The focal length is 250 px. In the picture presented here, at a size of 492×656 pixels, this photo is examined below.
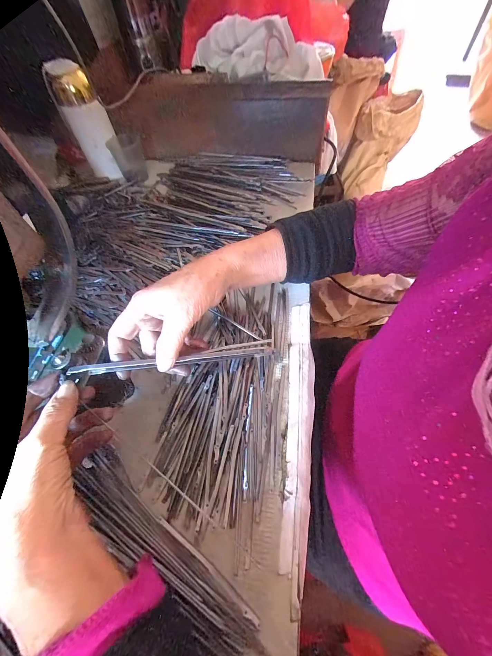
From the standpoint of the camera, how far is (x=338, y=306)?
0.576 meters

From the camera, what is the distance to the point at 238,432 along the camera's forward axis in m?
0.234

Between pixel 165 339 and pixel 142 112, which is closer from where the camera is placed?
pixel 165 339

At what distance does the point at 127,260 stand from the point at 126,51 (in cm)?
48.3

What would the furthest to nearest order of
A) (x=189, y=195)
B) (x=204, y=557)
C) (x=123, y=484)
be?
(x=189, y=195)
(x=123, y=484)
(x=204, y=557)

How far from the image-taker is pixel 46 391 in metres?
0.206

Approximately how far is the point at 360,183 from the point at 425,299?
1704 millimetres

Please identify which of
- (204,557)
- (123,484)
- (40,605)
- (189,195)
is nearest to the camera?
(40,605)

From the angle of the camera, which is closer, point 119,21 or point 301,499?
point 301,499

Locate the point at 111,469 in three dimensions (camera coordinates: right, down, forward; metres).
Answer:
(-0.121, 0.128, 0.230)

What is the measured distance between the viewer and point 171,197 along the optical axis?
44.7 centimetres

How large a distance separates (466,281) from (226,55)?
716 millimetres

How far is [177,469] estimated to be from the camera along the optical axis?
224 millimetres

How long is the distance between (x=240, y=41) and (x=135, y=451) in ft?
2.560

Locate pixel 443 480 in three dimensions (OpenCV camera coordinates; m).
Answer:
(0.131, 0.101, 0.169)

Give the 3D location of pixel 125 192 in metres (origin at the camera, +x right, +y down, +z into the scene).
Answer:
(-0.219, -0.246, 0.464)

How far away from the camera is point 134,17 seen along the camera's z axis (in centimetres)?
41.3

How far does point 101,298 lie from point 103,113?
34.0cm

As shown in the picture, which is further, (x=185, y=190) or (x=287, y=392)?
(x=185, y=190)

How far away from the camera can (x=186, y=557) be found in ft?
0.625

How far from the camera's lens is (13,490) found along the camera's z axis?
0.141 m

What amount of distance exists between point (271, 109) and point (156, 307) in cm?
47.6

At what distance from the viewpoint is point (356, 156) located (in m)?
1.451
